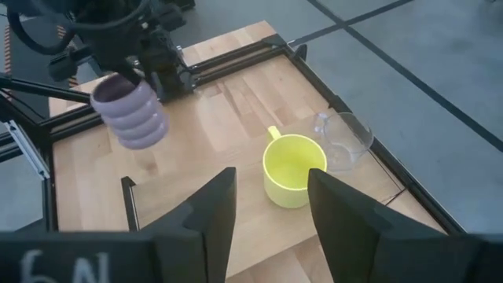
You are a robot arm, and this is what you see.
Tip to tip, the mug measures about 12.6 cm.
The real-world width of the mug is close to 8.7 cm.
